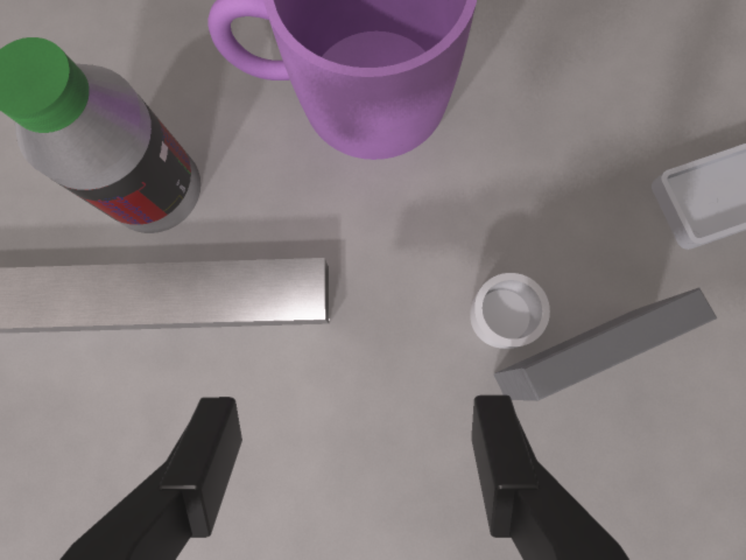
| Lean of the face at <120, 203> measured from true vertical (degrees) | 0° |
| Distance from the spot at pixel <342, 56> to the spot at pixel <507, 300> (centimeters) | 16 centimetres |
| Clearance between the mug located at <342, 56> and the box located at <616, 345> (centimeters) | 12 centimetres |
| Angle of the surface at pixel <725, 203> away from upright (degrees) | 90° |
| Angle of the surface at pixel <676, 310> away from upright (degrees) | 90° |
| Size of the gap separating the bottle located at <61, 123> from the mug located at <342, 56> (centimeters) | 4 centimetres |
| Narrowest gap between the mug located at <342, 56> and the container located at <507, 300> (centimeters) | 8 centimetres |
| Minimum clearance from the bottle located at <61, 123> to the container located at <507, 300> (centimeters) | 15 centimetres |
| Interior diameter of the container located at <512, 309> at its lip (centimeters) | 3 centimetres |
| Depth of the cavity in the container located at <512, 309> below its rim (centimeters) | 2 centimetres |
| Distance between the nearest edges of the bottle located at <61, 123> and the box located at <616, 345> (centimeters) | 18 centimetres |
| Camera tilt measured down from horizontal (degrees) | 78° |
